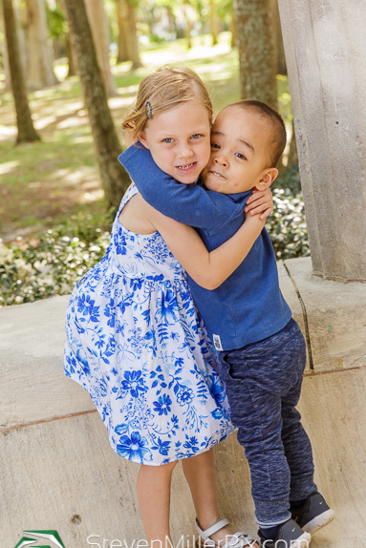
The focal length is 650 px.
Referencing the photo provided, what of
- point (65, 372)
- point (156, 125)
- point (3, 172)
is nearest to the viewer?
point (156, 125)

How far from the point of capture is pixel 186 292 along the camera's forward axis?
228 cm

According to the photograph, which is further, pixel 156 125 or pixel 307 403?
pixel 307 403

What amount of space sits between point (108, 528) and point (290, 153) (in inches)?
176

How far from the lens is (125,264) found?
7.40ft

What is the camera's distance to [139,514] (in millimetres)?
2610

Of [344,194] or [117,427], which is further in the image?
[344,194]

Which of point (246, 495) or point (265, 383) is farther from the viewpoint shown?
point (246, 495)

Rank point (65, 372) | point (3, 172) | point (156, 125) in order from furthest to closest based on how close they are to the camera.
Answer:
point (3, 172)
point (65, 372)
point (156, 125)

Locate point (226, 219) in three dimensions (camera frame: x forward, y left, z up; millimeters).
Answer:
(2043, -138, 172)

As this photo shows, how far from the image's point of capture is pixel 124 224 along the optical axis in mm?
2220

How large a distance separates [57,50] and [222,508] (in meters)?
45.2

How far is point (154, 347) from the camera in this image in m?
2.21

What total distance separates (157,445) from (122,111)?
1417cm

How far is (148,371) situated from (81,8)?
6023 millimetres

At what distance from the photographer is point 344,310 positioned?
264cm

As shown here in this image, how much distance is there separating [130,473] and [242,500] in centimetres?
47

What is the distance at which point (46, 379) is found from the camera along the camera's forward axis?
2.59m

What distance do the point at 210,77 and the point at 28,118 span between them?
18.9 ft

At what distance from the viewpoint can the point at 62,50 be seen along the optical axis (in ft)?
165

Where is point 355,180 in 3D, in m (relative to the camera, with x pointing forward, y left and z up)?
(2.66, -0.71, 0.38)

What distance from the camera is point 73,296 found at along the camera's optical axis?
2.40 metres

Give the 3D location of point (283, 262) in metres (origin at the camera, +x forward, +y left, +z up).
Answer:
(3.27, -0.50, 0.06)
